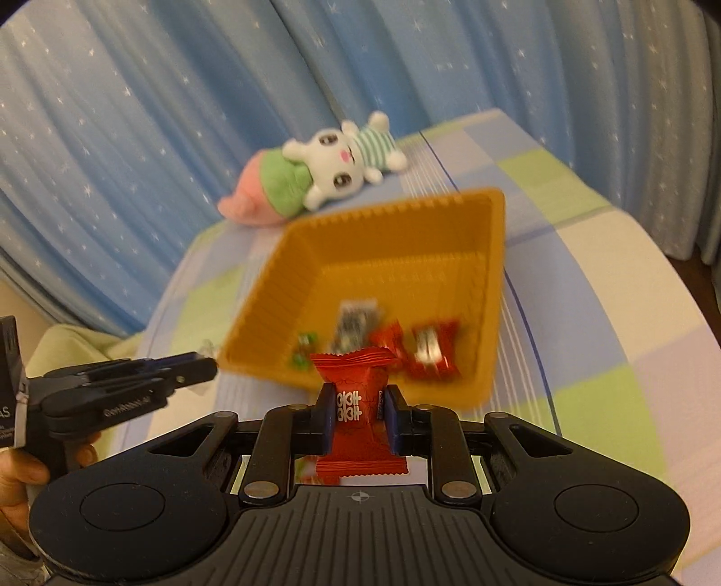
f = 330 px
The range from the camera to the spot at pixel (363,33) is 0.54 meters.
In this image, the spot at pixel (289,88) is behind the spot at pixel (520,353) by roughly 0.30 meters.
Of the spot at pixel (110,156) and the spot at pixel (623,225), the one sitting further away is the spot at pixel (110,156).
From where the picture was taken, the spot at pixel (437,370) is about 0.26 meters away.
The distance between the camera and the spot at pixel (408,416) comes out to 0.10 meters.
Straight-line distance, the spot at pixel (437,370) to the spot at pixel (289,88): 0.61 meters.
